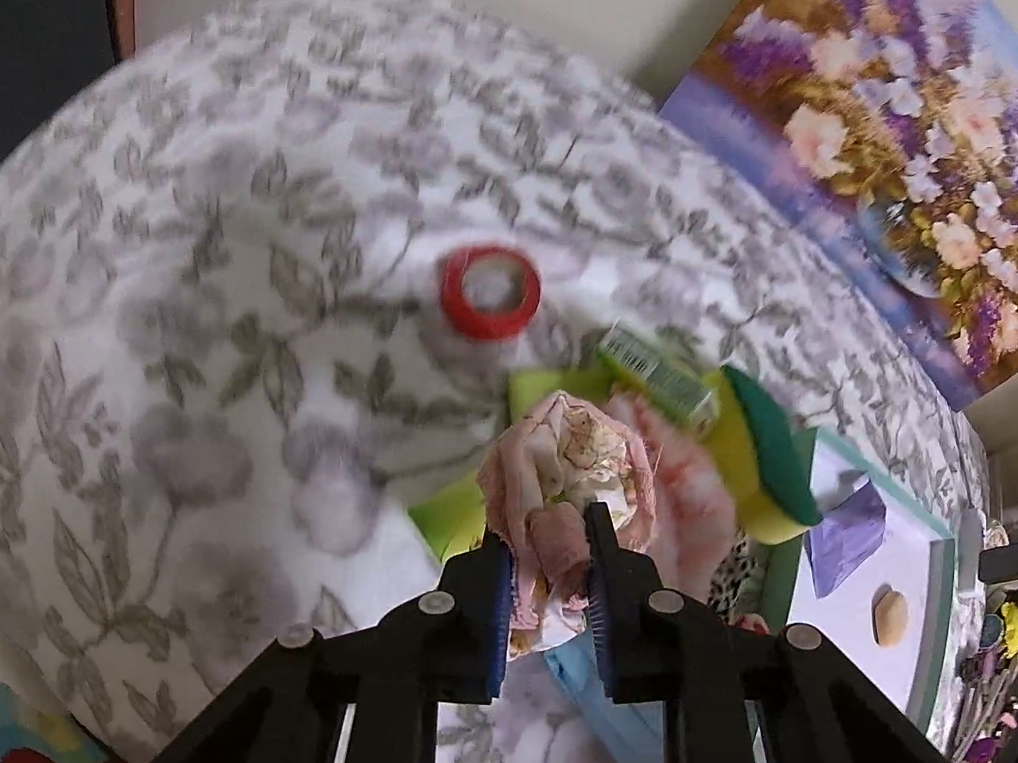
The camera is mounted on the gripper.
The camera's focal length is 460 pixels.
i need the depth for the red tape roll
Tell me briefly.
23.4 cm.
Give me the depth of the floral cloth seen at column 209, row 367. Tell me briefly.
About 18.4 cm.
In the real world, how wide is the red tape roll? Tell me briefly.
Maybe 5.6 cm.
